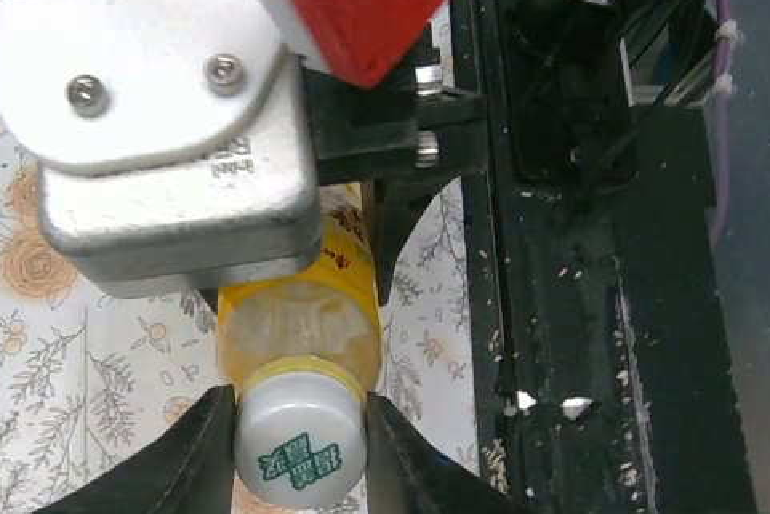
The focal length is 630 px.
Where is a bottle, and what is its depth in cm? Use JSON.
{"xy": [296, 337], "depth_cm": 16.3}
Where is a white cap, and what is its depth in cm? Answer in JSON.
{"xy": [300, 437], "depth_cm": 13.7}
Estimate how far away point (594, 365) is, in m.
0.338
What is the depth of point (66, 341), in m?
0.333
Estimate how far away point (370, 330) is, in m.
0.177
